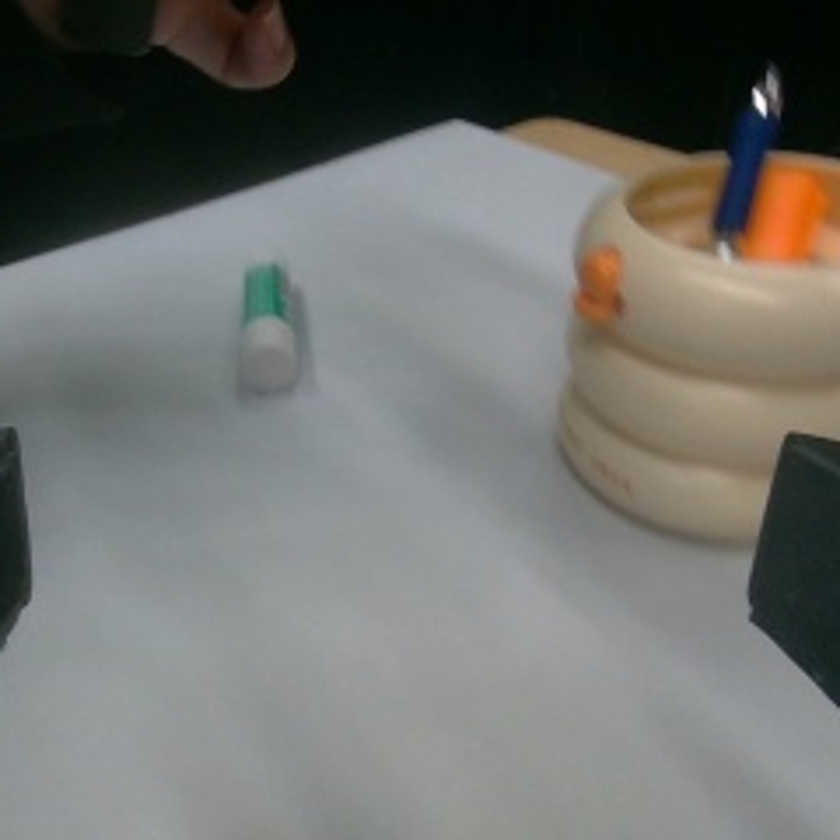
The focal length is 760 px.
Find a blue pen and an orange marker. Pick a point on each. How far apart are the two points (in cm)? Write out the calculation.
Blue pen: pixel (757, 124), depth ≈ 24.0 cm
Orange marker: pixel (789, 211), depth ≈ 24.2 cm
Offset across the image ≈ 3.0 cm
Depth offset = 24.2 - 24.0 = 0.2 cm
Distance = √(offset across the image² + depth offset²) = √(3.0² + 0.2²) = 3.0 cm
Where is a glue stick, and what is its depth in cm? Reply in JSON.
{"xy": [267, 334], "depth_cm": 34.0}
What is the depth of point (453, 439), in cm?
30.8
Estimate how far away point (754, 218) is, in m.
0.243
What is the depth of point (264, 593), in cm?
25.8
